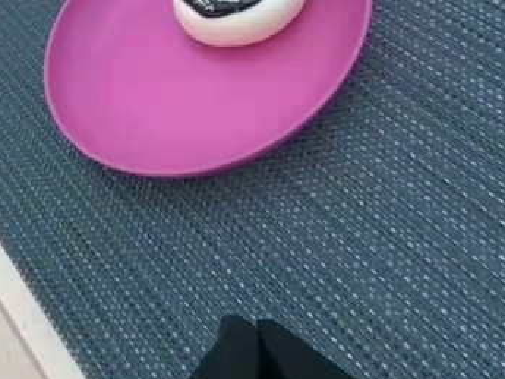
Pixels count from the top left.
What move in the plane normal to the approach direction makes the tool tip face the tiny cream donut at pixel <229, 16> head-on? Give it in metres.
Left: 0.001m and up: 0.086m

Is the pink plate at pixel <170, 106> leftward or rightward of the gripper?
Left

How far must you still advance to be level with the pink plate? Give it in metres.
About 0.202m

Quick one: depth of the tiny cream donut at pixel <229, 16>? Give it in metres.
About 0.259m

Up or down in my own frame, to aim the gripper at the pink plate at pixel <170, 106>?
Up

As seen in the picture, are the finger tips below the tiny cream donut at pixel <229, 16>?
Yes

